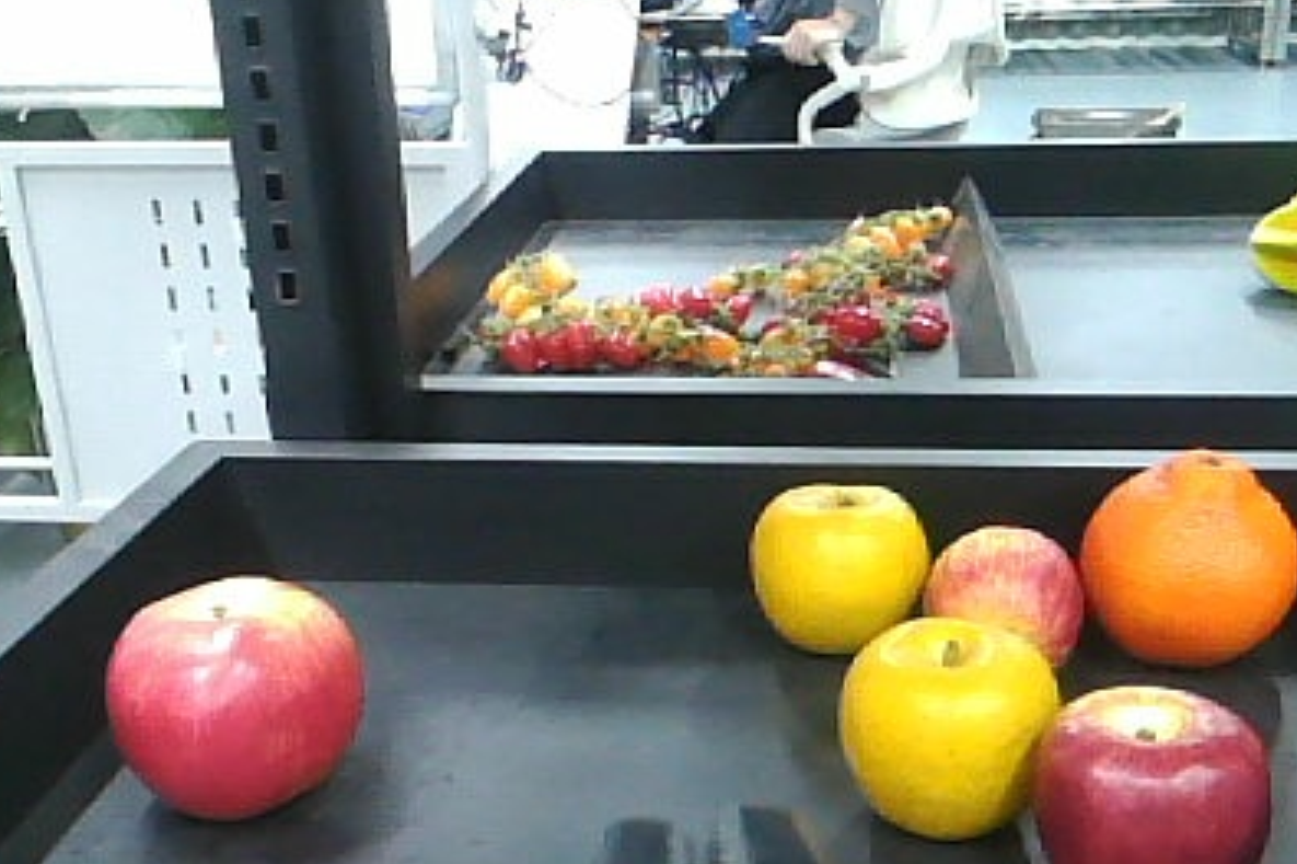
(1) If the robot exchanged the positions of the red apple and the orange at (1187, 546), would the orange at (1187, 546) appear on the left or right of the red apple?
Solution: left
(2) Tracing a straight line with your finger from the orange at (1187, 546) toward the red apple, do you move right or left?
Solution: left
